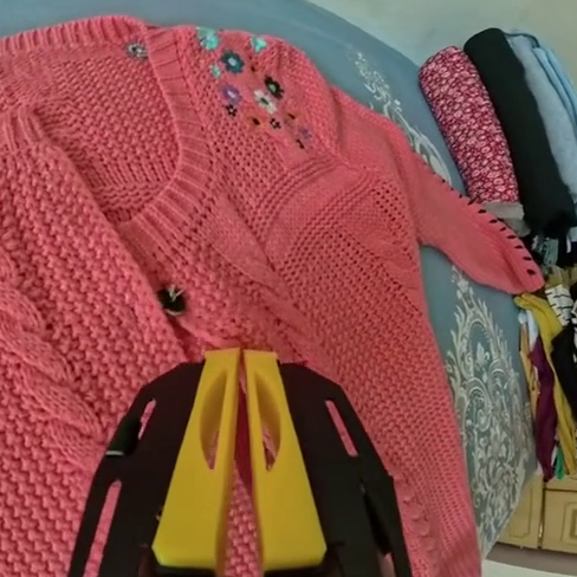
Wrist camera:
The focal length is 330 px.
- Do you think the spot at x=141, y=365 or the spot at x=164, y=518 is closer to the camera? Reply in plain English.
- The spot at x=164, y=518 is nearer the lens.
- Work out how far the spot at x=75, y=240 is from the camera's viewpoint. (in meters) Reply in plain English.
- It's about 0.152 m away.
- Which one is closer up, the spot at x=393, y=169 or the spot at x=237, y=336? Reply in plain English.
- It's the spot at x=237, y=336.
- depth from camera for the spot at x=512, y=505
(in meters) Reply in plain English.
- 0.415 m or so.
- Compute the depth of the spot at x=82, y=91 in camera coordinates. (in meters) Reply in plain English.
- Looks like 0.181 m.
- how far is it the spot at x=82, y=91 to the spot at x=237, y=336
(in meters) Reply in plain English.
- It's about 0.196 m.
